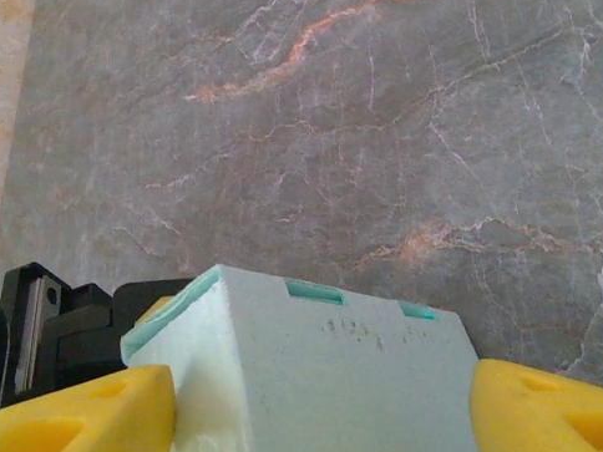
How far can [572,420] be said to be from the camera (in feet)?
0.23

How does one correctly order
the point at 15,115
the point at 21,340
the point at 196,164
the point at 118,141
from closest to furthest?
the point at 21,340
the point at 196,164
the point at 118,141
the point at 15,115

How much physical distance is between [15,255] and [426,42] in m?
0.50

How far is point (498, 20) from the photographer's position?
0.16 m

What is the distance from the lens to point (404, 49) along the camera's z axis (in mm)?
185

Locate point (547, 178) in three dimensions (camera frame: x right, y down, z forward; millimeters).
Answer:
(76, -15, 146)

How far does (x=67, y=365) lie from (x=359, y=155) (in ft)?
0.42

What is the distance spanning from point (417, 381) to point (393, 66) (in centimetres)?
12.2

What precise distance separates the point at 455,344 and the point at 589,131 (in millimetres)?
75

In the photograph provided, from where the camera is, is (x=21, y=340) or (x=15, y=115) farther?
(x=15, y=115)

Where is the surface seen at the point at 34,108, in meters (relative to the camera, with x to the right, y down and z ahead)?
(-0.278, -0.122, 0.509)

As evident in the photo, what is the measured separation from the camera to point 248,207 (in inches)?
9.83

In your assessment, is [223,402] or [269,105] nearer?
[223,402]

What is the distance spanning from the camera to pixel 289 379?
94 mm

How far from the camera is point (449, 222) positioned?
17.0 cm

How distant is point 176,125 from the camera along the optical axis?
0.30 metres

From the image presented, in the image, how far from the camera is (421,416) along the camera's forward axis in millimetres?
114

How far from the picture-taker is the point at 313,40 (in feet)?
0.72

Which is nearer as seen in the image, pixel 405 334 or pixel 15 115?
pixel 405 334

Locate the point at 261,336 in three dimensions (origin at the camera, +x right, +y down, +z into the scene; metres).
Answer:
(-0.008, 0.021, 0.096)

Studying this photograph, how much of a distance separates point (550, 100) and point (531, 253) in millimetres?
48

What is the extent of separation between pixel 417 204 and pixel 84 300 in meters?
0.12

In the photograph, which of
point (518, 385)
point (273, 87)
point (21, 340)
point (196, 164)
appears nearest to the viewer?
point (518, 385)
